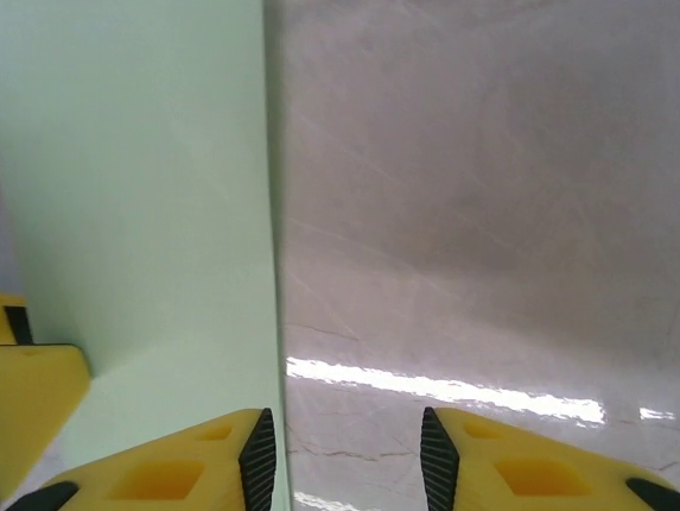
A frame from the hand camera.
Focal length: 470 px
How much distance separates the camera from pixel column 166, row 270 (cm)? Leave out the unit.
15.0
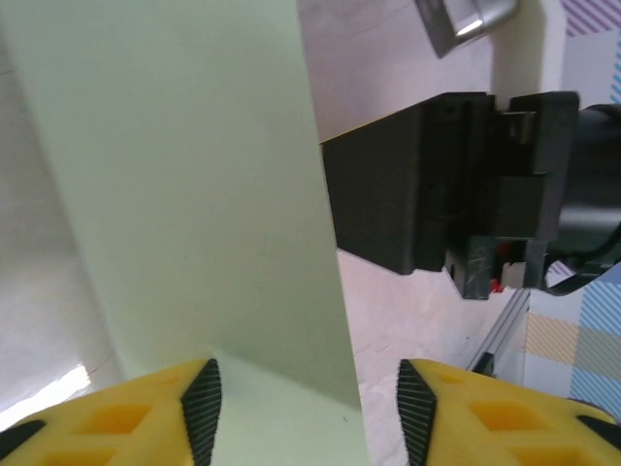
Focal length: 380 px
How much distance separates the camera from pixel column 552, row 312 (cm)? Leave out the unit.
64.8
